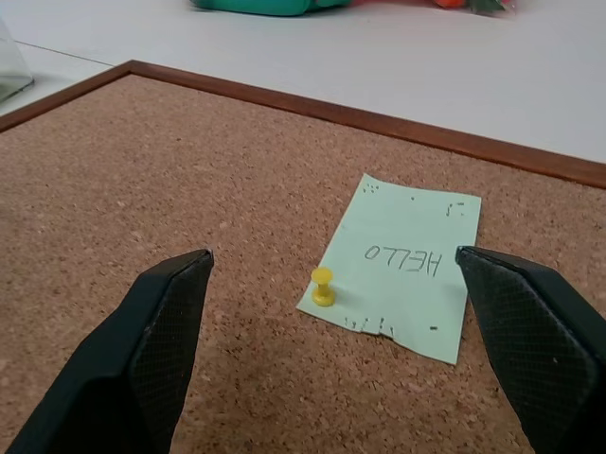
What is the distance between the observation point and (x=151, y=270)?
0.082 meters

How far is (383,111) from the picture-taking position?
0.235 m

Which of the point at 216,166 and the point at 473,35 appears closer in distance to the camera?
the point at 216,166

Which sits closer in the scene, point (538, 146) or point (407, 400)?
point (407, 400)

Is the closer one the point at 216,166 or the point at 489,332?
the point at 489,332

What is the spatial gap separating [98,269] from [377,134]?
150 mm

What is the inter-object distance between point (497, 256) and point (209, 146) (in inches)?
6.21

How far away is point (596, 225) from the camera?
0.468ft

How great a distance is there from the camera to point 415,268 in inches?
5.23

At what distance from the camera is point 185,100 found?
0.812ft

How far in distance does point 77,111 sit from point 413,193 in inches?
8.82

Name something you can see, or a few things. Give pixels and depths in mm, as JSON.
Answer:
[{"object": "green note", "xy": [398, 266], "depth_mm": 134}, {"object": "yellow pushpin", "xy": [322, 287], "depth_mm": 120}]

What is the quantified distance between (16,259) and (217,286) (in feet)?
0.283

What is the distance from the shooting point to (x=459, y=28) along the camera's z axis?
13.55 inches

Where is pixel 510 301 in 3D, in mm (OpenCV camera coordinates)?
(46, 16, 79)

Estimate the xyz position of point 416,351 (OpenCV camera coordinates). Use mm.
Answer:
(36, 37, 110)

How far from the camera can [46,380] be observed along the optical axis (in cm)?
11.0

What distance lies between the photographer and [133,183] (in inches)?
7.16
